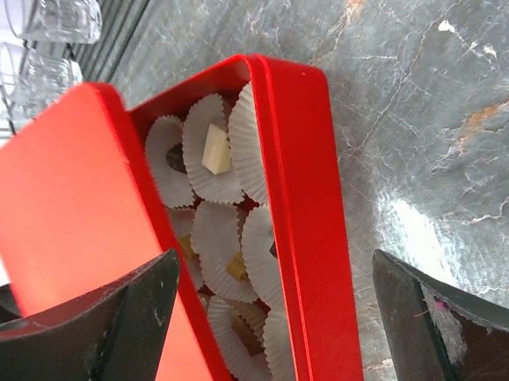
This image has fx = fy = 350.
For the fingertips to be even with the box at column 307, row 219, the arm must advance 4.3 centimetres.
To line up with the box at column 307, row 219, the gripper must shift right.
